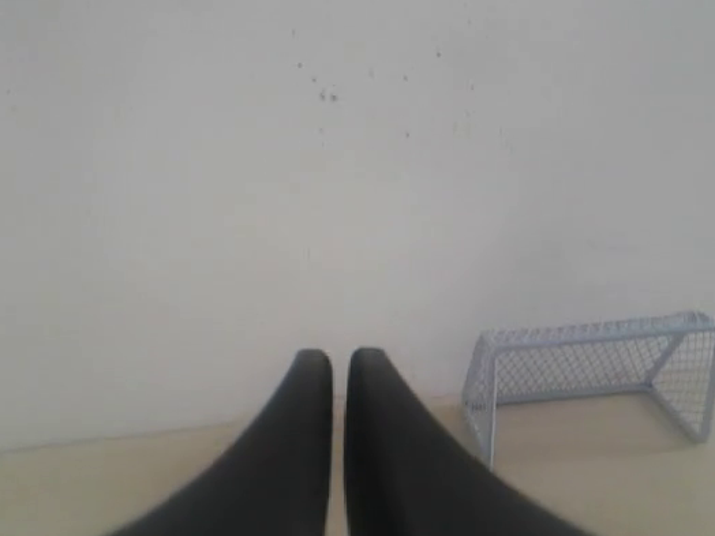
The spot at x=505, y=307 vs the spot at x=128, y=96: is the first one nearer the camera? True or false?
false
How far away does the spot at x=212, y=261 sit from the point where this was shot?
59.7 centimeters
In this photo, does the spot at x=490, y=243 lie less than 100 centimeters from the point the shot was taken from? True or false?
true
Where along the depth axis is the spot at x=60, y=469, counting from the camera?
62.7 centimeters
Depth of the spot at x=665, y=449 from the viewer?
60.6 centimeters
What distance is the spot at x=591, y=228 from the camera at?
63.1 centimeters
